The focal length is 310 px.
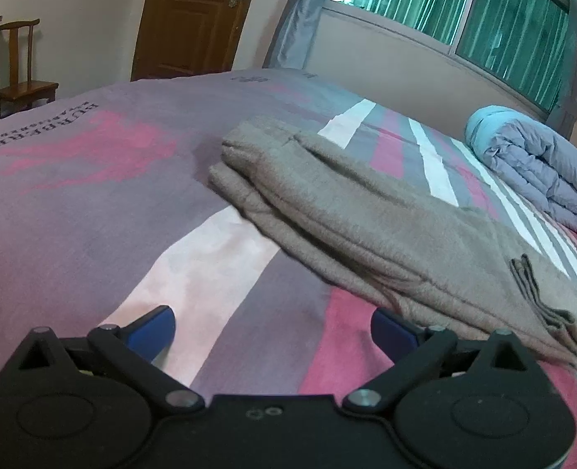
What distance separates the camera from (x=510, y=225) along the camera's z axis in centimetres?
43.8

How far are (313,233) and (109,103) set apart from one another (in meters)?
0.321

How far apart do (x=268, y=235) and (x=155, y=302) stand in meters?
0.099

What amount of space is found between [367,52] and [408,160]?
1.276 metres

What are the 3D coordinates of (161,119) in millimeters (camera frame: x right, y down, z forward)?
(-151, -138, 330)

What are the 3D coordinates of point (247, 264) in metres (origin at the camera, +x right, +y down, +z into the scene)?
(-0.025, 0.018, 0.186)

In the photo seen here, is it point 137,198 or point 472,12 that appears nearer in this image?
point 137,198

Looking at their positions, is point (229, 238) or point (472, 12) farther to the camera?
point (472, 12)

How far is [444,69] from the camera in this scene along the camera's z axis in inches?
53.98

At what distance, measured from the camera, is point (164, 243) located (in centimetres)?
17.4

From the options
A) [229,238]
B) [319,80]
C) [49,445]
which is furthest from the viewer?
[319,80]

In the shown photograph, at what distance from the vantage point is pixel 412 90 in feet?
4.832

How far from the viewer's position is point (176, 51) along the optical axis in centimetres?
165.1

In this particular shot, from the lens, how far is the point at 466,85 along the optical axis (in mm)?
1373

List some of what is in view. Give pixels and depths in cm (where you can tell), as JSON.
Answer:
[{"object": "bed", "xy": [73, 212], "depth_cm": 16.4}, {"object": "rolled quilt", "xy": [538, 171]}, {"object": "door", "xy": [195, 12], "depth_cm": 149.2}]

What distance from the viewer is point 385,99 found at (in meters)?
1.536

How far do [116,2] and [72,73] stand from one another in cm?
56.0

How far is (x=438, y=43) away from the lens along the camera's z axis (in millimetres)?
1322
